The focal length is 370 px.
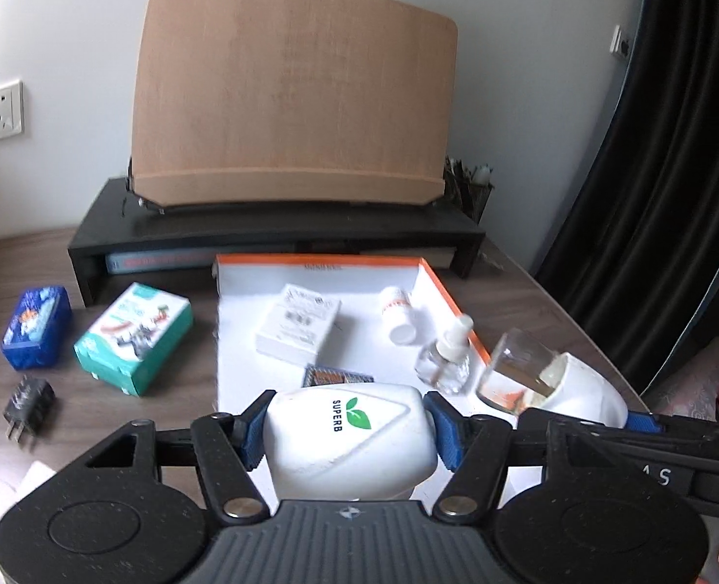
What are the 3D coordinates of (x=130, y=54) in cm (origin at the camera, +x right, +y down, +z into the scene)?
(-30.2, -32.7, 33.7)

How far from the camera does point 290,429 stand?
0.11 meters

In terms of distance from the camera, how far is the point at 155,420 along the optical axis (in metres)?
0.24

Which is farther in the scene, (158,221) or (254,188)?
(254,188)

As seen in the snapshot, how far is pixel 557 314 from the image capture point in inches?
18.94

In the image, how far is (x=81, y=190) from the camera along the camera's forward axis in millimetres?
413

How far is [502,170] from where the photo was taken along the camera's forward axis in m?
0.68

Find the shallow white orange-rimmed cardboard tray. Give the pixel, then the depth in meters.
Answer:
[444,294], 0.367 meters

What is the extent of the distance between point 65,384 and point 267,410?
0.26m

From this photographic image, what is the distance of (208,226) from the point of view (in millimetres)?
338

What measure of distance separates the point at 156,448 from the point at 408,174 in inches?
17.28

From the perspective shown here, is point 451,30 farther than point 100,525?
Yes

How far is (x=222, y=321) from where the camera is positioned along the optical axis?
0.34 metres

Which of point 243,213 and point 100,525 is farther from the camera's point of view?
point 243,213

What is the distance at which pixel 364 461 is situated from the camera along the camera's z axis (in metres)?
0.10

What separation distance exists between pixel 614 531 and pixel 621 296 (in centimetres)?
82.1

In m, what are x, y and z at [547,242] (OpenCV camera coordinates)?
(0.501, -0.138, 0.875)

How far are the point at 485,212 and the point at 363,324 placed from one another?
49.7cm
